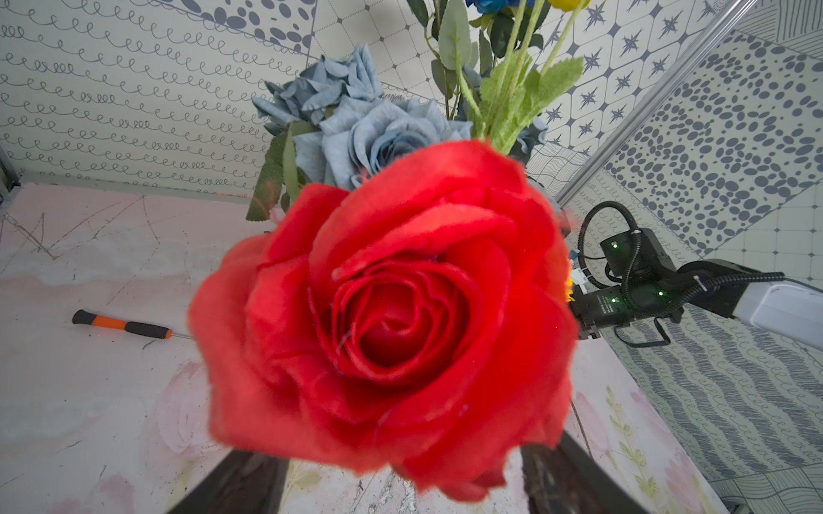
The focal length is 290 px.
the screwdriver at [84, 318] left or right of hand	Left.
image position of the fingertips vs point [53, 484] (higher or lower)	Higher.
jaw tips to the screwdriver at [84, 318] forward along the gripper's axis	20.1 centimetres.
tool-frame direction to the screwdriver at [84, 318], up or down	Down.
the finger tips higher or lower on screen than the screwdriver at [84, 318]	Lower.
